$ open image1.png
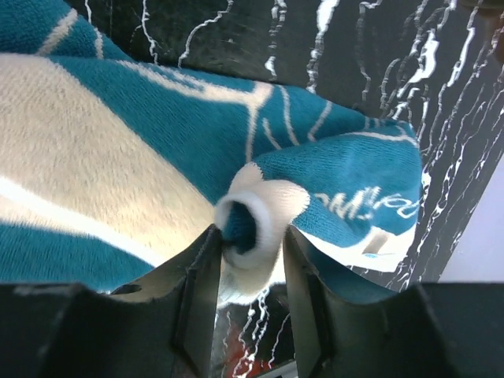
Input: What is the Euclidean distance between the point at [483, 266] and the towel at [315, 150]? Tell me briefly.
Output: It's about 51.7 cm.
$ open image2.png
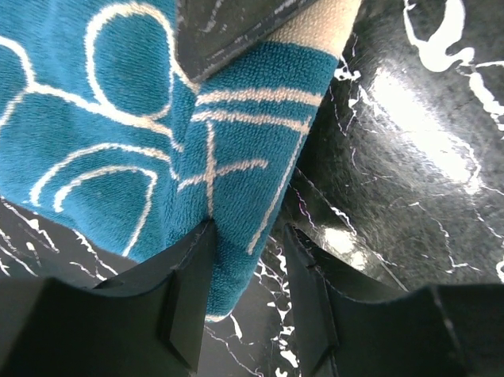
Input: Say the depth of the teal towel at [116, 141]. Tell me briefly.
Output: Roughly 14.1 cm from the viewpoint.
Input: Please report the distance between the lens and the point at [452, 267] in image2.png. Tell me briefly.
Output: The depth is 14.9 cm.
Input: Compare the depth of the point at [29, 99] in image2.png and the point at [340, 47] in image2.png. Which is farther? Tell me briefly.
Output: The point at [29, 99] in image2.png is the more distant one.
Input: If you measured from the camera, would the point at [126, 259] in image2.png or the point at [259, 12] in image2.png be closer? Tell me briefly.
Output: The point at [259, 12] in image2.png.
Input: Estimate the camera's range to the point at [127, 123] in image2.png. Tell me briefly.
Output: Approximately 13.5 cm.
